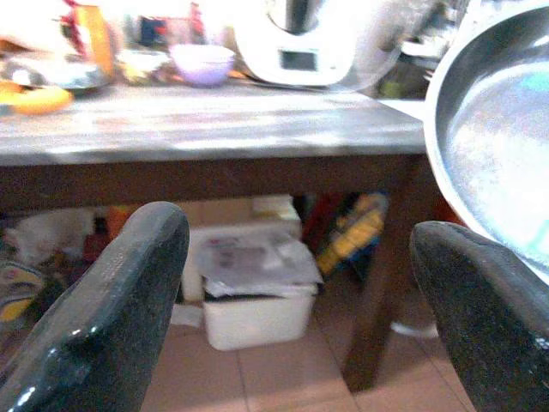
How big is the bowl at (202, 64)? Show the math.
Real span ≈ 12.4 cm
Endpoints: (176, 64), (232, 66)
Apparent span = √((232 − 176)² + (66 − 64)²) = 56 px
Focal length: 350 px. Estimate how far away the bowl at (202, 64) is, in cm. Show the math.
Depth = focal length × real span ÷ apparent span = 350 × 12.4 ÷ 56 = 77.5 cm
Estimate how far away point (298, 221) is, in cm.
112.5
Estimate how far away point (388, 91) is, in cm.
113.8
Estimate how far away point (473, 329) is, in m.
0.074
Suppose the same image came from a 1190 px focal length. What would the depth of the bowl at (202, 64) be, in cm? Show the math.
Depth = focal length × real span ÷ apparent span = 1190 × 12.4 ÷ 56 = 263.5 cm
